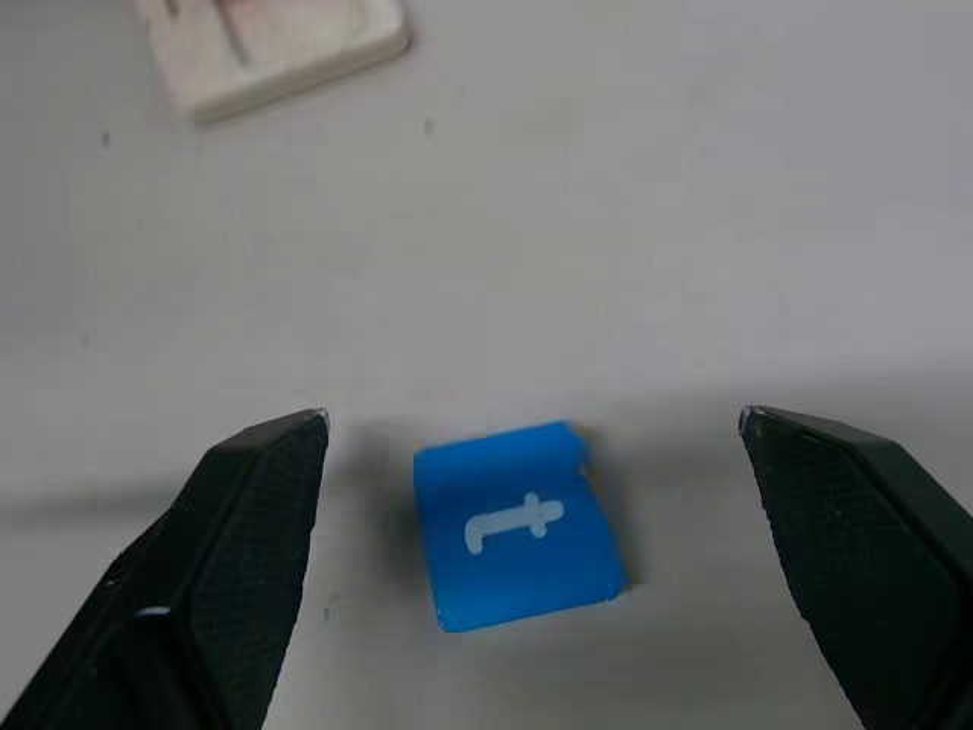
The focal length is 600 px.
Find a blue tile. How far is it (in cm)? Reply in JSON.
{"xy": [519, 540], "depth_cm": 9.7}
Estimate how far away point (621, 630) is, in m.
0.095
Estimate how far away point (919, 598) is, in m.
0.062
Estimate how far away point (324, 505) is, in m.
0.106
